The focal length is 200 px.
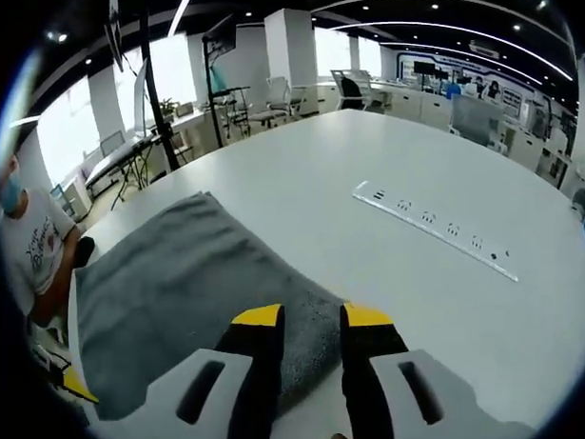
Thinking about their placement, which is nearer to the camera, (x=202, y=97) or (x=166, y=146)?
(x=166, y=146)

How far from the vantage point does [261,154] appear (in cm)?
47.2

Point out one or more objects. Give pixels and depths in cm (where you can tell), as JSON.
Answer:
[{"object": "long white power strip", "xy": [438, 229], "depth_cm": 21.8}, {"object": "white printed T-shirt", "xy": [30, 251]}]

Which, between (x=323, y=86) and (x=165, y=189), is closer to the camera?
(x=165, y=189)

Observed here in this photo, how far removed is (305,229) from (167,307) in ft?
0.647

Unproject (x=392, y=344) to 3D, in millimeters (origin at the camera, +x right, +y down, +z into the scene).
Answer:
(40, 52, 63)

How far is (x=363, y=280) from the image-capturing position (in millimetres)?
186

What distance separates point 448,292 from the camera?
0.493 feet

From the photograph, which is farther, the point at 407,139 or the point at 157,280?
the point at 407,139

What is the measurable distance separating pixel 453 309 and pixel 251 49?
16.996ft

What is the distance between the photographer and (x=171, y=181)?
0.450 meters

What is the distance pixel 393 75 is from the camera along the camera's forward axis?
478.7 cm

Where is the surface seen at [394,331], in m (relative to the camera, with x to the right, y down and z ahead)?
(0.044, 0.051, 0.071)

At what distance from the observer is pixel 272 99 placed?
2.772 m

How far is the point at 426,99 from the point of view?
162.7 cm

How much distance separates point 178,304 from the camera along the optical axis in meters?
0.185

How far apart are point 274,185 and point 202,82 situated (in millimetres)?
4683

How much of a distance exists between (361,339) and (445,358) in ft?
0.417
